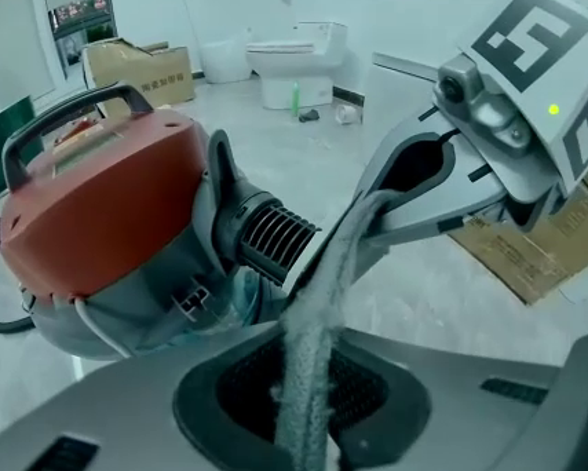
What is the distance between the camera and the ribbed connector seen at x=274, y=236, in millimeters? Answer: Close to 137 millimeters.
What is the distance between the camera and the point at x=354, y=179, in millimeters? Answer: Close to 831 millimeters.
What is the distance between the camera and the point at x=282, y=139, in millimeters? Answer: Close to 1042 millimeters.
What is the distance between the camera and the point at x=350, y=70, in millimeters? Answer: Close to 1387 millimeters.
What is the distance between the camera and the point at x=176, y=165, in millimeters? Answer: Close to 120 millimeters.
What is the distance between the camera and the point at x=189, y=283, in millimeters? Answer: Close to 156 millimeters.
